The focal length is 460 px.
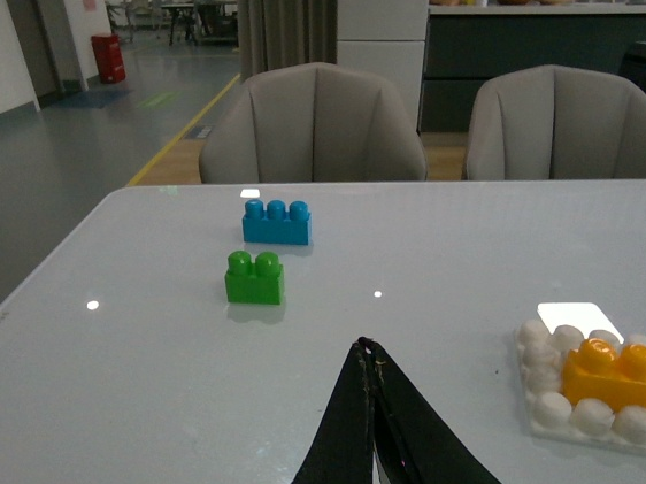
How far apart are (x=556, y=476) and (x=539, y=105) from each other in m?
0.870

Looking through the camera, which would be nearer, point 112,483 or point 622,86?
point 112,483

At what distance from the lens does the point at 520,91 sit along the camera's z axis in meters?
1.011

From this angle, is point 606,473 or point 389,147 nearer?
point 606,473

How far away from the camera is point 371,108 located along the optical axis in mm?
987

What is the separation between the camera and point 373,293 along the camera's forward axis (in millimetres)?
567

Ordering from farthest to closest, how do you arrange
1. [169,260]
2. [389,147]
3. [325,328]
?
[389,147], [169,260], [325,328]

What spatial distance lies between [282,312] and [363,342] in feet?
1.451

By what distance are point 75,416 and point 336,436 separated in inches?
16.79

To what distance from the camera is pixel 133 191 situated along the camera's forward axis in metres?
0.858

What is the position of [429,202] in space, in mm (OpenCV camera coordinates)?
(185, -68, 807)

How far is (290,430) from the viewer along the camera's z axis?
0.391 metres

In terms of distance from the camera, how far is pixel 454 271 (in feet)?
2.011

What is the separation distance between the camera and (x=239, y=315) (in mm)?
530

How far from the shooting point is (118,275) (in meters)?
0.608

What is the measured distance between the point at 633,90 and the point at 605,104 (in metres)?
0.062

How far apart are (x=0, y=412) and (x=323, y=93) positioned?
2.623ft

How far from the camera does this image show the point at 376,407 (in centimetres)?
7.8

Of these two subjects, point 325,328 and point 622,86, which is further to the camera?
point 622,86

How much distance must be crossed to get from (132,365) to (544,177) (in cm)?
96.1

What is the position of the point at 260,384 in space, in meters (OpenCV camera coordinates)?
(-0.060, 0.137, 0.438)

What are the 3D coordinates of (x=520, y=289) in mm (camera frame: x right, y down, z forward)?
(246, 59, 576)

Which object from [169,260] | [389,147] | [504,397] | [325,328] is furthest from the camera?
[389,147]
